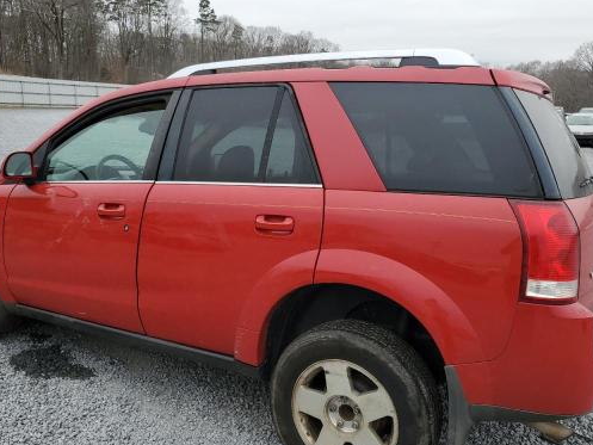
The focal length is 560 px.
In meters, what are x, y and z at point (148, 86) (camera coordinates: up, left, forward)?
(0.74, 0.81, 3.06)

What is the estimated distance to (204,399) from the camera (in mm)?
3127

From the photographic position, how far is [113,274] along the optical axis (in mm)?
2915

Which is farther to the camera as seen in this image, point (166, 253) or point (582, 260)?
point (166, 253)

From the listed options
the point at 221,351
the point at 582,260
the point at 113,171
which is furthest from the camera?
the point at 113,171

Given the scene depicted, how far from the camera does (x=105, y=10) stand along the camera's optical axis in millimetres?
61645

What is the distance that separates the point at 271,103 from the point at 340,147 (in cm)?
46

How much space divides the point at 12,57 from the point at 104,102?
194ft

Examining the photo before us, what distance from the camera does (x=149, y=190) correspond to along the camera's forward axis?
282 centimetres

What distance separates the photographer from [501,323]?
204cm

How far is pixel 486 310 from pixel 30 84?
3476 centimetres

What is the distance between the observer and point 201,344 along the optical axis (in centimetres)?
273

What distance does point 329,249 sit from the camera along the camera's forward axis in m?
2.29

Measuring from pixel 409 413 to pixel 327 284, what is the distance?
0.60m

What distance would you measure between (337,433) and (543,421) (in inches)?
31.5

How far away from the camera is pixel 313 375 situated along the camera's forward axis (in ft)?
7.79

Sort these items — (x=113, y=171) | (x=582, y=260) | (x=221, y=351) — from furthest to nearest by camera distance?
(x=113, y=171) > (x=221, y=351) > (x=582, y=260)

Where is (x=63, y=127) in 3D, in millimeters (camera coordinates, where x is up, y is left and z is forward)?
(571, 1393, 3331)

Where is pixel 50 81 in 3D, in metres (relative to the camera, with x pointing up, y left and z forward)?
(8.42, 14.71, 33.35)

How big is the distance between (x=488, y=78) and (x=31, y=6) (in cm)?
5730

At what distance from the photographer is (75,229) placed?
120 inches

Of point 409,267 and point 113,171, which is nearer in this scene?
point 409,267

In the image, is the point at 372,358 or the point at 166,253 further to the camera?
the point at 166,253
